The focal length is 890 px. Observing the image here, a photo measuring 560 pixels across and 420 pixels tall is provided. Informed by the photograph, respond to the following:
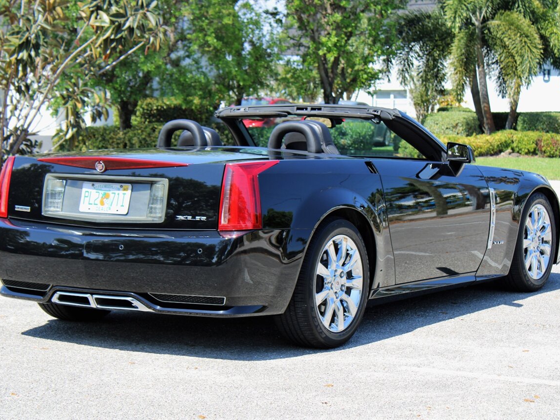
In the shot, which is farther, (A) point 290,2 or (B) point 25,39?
(A) point 290,2

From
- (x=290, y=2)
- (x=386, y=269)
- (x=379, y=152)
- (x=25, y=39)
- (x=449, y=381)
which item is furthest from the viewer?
(x=290, y=2)

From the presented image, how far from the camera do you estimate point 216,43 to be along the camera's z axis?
2161 centimetres

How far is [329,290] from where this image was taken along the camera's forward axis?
16.2 ft

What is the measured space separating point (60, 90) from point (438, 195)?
16.1m

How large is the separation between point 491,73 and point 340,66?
669 centimetres

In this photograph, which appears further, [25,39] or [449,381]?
[25,39]

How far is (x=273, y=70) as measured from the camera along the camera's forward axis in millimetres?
23922

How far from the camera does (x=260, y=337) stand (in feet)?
17.4

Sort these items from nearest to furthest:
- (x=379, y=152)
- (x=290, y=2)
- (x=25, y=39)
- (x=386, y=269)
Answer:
(x=386, y=269) → (x=379, y=152) → (x=25, y=39) → (x=290, y=2)

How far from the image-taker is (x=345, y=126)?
6992 mm

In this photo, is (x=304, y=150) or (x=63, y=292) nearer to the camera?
(x=63, y=292)

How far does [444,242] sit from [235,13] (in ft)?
55.9

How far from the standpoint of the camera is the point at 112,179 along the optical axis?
472cm

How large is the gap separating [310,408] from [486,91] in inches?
1063

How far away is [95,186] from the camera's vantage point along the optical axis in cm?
478

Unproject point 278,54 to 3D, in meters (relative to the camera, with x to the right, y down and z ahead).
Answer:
(-0.04, -4.15, 23.75)

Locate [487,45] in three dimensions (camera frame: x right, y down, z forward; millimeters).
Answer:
(6969, -5495, 29760)

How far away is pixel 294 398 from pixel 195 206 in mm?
1125

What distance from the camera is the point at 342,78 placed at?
27.8 m

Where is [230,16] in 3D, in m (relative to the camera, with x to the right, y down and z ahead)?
(-1.22, -4.73, 21.78)

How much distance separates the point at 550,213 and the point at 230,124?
2.72 meters

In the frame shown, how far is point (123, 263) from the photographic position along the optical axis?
454cm
